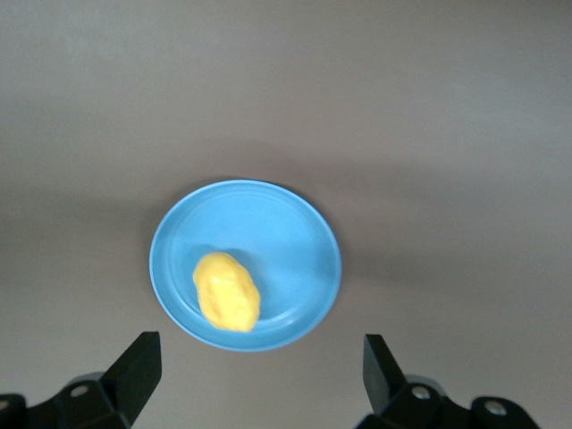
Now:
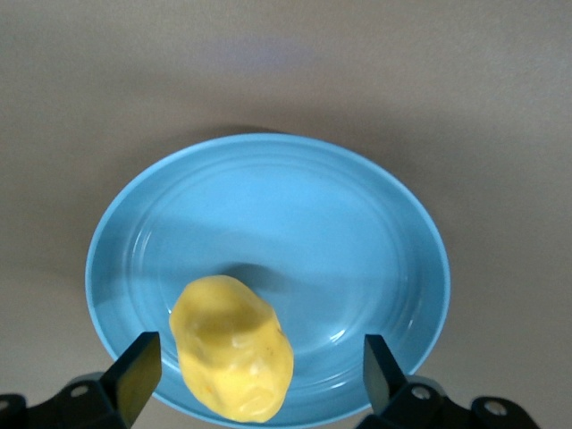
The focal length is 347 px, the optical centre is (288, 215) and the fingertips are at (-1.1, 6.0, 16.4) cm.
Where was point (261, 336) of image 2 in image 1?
[240, 280]
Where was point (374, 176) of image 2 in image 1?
[298, 202]
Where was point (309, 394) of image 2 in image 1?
[275, 329]
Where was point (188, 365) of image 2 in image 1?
[203, 297]
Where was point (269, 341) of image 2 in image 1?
[245, 284]
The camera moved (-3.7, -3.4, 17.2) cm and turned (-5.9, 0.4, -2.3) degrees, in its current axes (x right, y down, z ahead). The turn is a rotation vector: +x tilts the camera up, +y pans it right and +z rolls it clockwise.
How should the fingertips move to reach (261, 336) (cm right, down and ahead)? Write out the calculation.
Same point in image 1: (240, 280)
Lens distortion: small
With the camera's turn undone = (240, 280) rotated by (5.9, -0.4, 2.3) degrees = (236, 242)
Shift in y = 242 - 336 = -94 px
Pixels from centre = 242 - 215 = 27 px
Depth = (focal length * move down - pixels from centre * move ahead) / shift = (347 * (-3.4) - 27 * 17.2) / (-94) = (-1179.8 - 464.4) / (-94) = -1644.2 / (-94) = 17.5 cm
Right of the camera = (x - centre x) * depth / focal length = (261 - 288) * 17.5 / 347 = -1.4 cm
Down from the camera = (y - centre y) * depth / focal length = (336 - 215) * 17.5 / 347 = 6.1 cm
Offset = (right, down, depth) - fingertips = (-1.4, 6.1, 17.5) - (-1.1, 6.0, 16.4) = (-0.3, 0.1, 1.1) cm
If I closed now, would that point be between the fingertips? maybe
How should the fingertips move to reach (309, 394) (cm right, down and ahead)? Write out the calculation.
Same point in image 1: (275, 329)
Lens distortion: small
With the camera's turn undone = (275, 329) rotated by (5.9, -0.4, 2.3) degrees = (269, 290)
Shift in y = 290 - 394 = -104 px
Pixels from centre = 290 - 215 = 75 px
Depth = (focal length * move down - pixels from centre * move ahead) / shift = (347 * (-3.4) - 75 * 17.2) / (-104) = (-1179.8 - 1290) / (-104) = -2469.8 / (-104) = 23.7 cm
Right of the camera = (x - centre x) * depth / focal length = (309 - 288) * 23.7 / 347 = 1.4 cm
Down from the camera = (y - centre y) * depth / focal length = (394 - 215) * 23.7 / 347 = 12.2 cm
Offset = (right, down, depth) - fingertips = (1.4, 12.2, 23.7) - (-1.1, 6.0, 16.4) = (2.5, 6.2, 7.3) cm
If I closed now, would that point be between the fingertips? no
